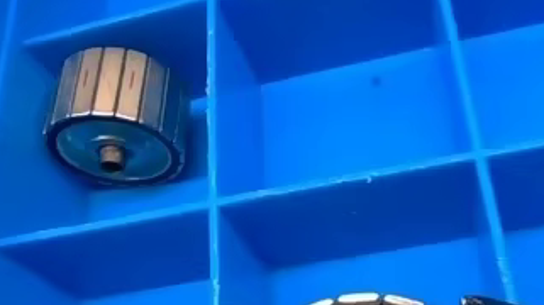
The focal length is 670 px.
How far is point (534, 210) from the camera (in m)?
0.13
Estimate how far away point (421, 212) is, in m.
0.13
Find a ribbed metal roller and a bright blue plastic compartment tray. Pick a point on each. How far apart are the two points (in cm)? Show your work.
Ribbed metal roller: pixel (116, 124), depth ≈ 14.6 cm
Bright blue plastic compartment tray: pixel (392, 90), depth ≈ 16.5 cm
Offset across the image ≈ 6.4 cm
Depth offset = 16.5 - 14.6 = 1.9 cm
Straight-line distance = sqrt(offset across the image^2 + depth offset^2) = sqrt(6.4^2 + 1.9^2) = 6.7 cm
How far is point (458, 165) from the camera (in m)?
0.12
